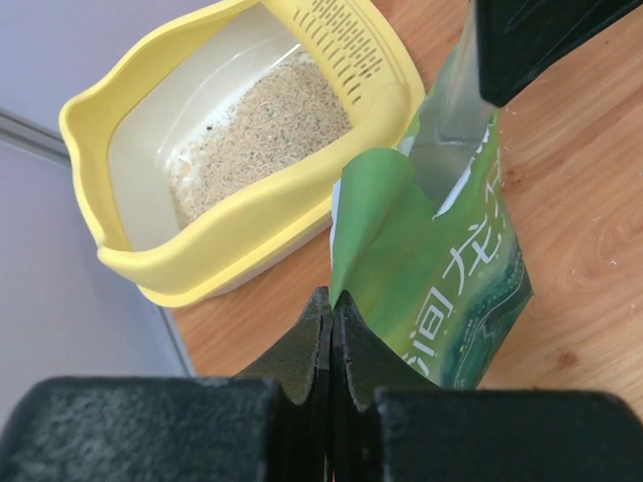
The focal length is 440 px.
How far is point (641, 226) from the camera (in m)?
0.366
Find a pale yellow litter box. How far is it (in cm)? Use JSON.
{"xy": [201, 57], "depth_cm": 51.6}
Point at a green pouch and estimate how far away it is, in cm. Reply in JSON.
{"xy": [429, 268], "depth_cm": 20.1}
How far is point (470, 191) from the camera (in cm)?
20.3
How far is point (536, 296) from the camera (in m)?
0.388
